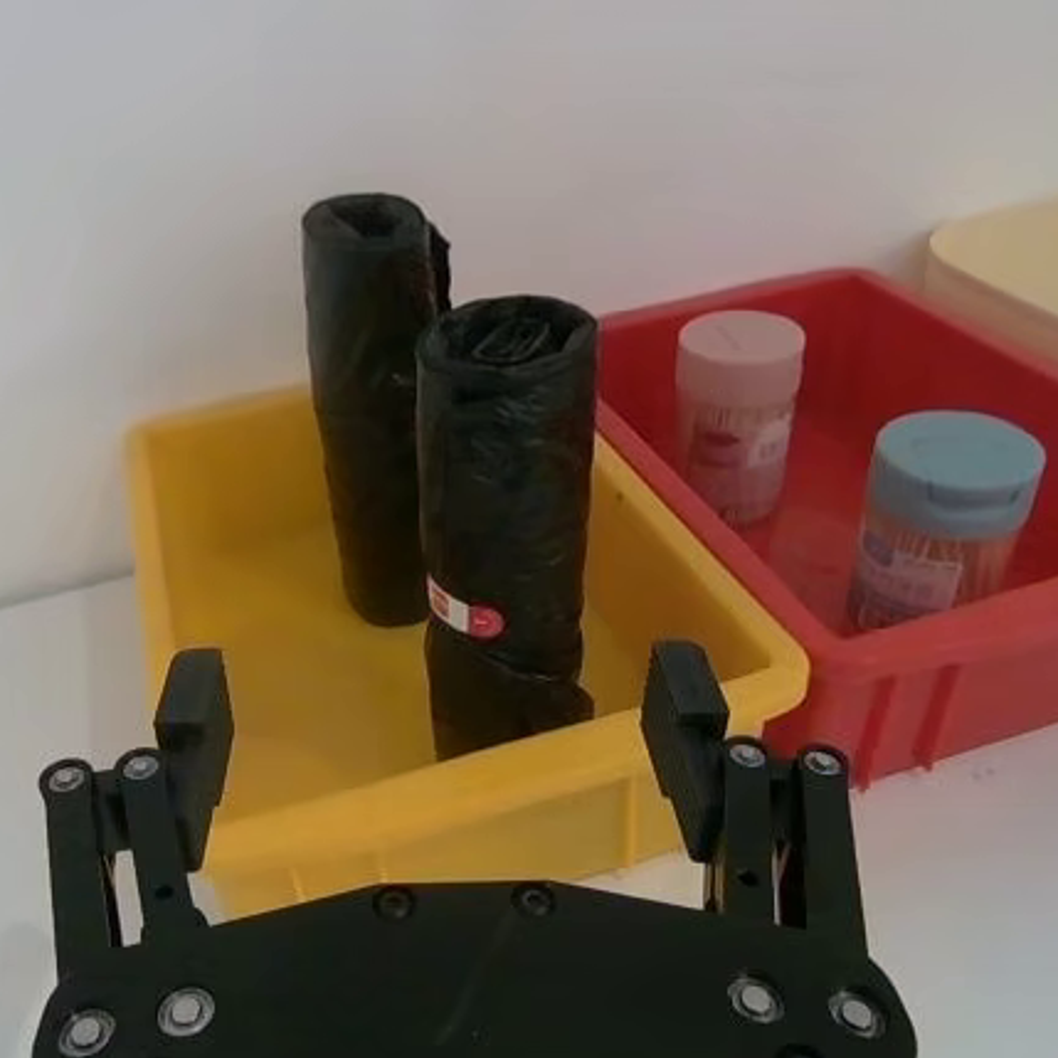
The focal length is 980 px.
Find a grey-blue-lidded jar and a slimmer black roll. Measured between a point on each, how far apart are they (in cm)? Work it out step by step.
Grey-blue-lidded jar: pixel (958, 474), depth: about 30.5 cm
Slimmer black roll: pixel (376, 260), depth: about 30.0 cm
Offset across the image: about 19.5 cm
Depth offset = 30.5 - 30.0 = 0.5 cm
Straight-line distance = sqrt(offset across the image^2 + depth offset^2) = sqrt(19.5^2 + 0.5^2) = 19.5 cm
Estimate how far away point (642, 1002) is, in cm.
11.1
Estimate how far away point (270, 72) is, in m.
0.34
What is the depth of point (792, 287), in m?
0.46
